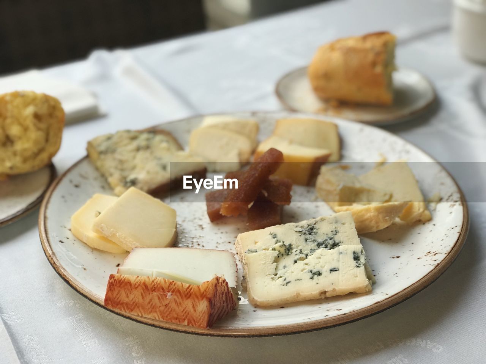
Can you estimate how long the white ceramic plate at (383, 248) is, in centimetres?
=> It's about 27.9 centimetres long.
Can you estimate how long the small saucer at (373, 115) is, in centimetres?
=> It's about 14.6 centimetres long.
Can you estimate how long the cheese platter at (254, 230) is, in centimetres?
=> It's about 28.5 centimetres long.
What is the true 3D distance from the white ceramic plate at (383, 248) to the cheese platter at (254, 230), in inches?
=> I'd say 3.4 inches.
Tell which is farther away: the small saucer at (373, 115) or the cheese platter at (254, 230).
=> The small saucer lies farther out.
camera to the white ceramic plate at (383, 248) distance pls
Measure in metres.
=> 0.500 metres, roughly.
